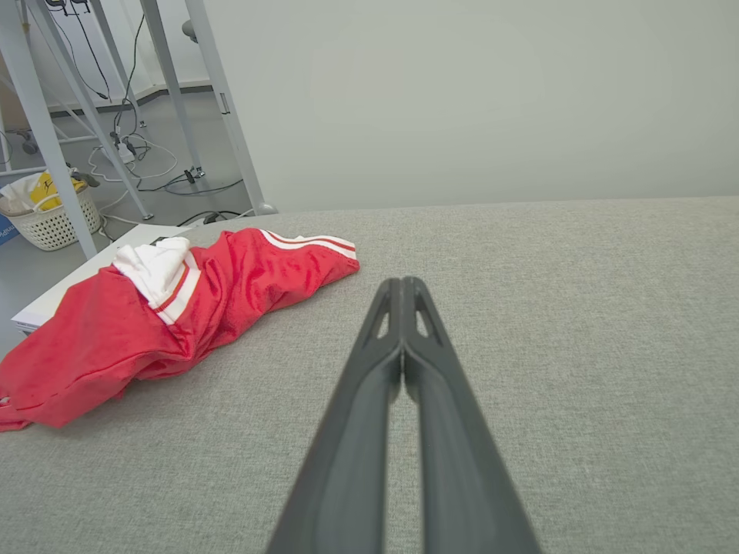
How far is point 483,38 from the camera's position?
0.519 m

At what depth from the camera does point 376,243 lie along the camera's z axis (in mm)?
394

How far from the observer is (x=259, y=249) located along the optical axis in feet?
1.205

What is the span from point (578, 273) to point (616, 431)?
0.146 m

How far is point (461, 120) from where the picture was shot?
601 mm

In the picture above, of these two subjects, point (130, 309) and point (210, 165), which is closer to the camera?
point (130, 309)

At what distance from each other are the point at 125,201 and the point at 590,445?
169.4 centimetres

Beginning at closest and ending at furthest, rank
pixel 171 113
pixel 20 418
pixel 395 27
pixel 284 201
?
1. pixel 20 418
2. pixel 395 27
3. pixel 284 201
4. pixel 171 113

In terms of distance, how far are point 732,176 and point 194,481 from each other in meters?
0.863

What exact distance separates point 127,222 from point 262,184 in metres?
0.860

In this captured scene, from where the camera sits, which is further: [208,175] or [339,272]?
[208,175]

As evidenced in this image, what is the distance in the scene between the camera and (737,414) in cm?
20.9

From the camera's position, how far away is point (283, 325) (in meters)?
0.314

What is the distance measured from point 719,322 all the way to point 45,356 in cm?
48.7

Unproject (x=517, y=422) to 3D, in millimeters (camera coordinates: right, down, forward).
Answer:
(91, 89, 227)

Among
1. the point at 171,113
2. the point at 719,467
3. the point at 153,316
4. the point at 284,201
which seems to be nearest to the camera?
the point at 719,467

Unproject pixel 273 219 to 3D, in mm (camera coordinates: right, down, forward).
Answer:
(-124, -76, 493)

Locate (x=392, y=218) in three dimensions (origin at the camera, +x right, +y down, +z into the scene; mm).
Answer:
(28, -71, 445)

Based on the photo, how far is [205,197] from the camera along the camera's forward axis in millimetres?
1438

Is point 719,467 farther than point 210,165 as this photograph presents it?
No

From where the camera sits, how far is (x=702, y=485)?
187mm

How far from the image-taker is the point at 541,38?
0.508m

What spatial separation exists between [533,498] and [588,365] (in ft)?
0.324
